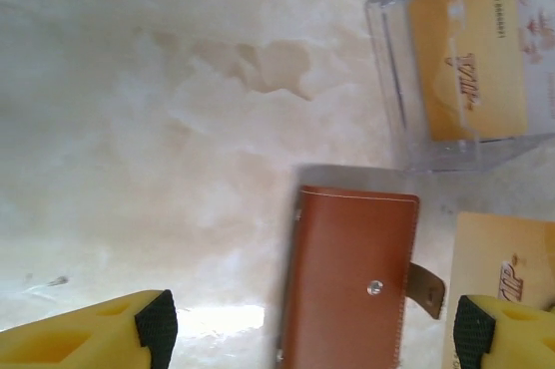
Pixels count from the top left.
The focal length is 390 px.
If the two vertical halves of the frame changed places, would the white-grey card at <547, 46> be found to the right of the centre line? no
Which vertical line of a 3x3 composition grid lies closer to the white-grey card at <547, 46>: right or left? right
